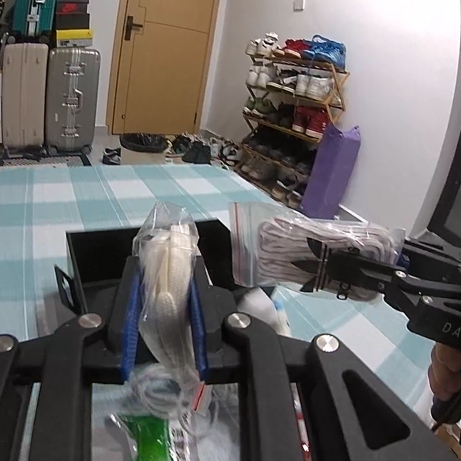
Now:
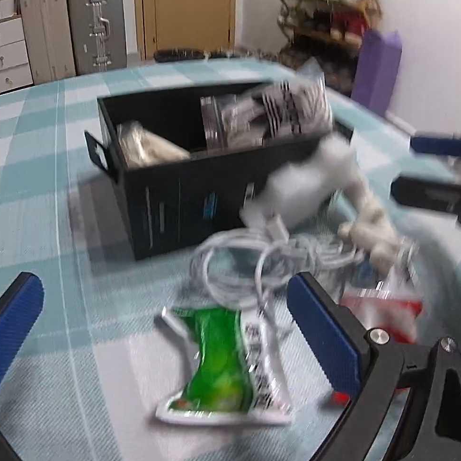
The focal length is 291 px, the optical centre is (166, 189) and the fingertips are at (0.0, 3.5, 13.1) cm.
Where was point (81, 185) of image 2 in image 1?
[46, 299]
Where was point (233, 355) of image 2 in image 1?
[162, 449]
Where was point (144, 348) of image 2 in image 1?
[96, 439]
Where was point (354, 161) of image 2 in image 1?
[273, 309]
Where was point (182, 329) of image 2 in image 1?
[125, 429]
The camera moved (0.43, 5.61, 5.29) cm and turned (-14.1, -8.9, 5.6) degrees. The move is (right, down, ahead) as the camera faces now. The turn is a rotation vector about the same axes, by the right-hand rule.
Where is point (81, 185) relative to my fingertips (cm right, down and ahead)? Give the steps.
In image 1: (46, 299)
Lens distortion: too large to triangulate
Depth by eye: about 25.6 cm
Right of the camera: about -7.7 cm
Down from the camera: about -0.4 cm
Offset = (right, down, depth) - fingertips = (-7.7, -0.4, 25.6) - (0.0, 3.5, 13.1) = (-7.7, -3.9, 12.5) cm
Would closing now pinch that exact spot? no
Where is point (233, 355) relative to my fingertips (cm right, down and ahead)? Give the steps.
In image 1: (162, 449)
Lens distortion: too large to triangulate
Depth by eye: about 12.2 cm
Right of the camera: about 3.3 cm
Down from the camera: about 8.0 cm
Offset = (right, down, depth) - fingertips = (3.3, 8.0, 12.2) - (0.0, 3.5, 13.1) = (3.3, 4.5, -0.9) cm
Would closing now pinch that exact spot? no
